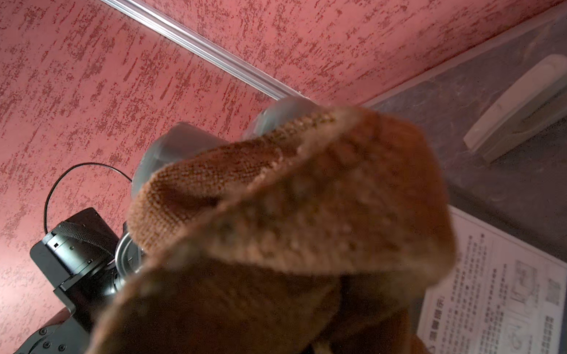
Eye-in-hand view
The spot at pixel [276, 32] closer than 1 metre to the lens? yep
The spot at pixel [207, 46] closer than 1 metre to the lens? yep
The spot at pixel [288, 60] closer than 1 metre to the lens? yep
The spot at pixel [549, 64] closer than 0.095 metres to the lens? nope
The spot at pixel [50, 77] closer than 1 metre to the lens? yep
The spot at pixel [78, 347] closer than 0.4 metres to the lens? yep
